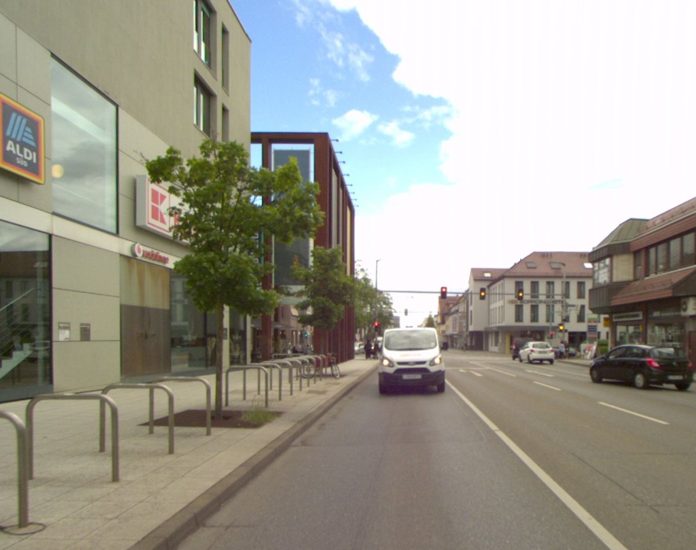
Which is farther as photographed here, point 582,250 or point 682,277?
point 582,250

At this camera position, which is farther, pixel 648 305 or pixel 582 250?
pixel 582 250

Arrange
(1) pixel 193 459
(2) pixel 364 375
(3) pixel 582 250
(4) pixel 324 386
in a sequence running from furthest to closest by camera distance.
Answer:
(3) pixel 582 250
(2) pixel 364 375
(4) pixel 324 386
(1) pixel 193 459

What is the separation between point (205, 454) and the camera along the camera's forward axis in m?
6.73

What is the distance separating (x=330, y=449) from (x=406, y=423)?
2337 mm

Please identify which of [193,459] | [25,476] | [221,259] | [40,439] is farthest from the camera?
[221,259]

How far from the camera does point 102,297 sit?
14013mm

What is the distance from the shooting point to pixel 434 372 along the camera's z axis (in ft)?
46.0

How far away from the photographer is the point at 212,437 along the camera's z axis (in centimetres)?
784

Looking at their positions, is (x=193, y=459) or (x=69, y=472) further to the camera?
(x=193, y=459)

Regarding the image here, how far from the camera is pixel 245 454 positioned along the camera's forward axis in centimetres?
664

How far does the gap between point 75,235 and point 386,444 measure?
9856 millimetres

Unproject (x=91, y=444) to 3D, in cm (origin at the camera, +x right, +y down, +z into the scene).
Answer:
(-370, 252, 736)

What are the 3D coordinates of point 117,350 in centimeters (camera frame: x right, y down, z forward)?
(-635, 222, 1439)

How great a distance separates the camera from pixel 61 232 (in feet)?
41.6

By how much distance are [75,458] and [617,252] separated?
30147 mm

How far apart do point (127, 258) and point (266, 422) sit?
8.74 metres

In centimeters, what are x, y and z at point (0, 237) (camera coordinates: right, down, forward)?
(-724, -68, 1157)

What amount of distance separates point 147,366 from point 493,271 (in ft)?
226

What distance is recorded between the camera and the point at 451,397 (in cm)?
1248

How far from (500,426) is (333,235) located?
21313 millimetres

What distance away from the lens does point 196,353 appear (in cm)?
2710

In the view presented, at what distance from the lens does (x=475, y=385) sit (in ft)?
51.0
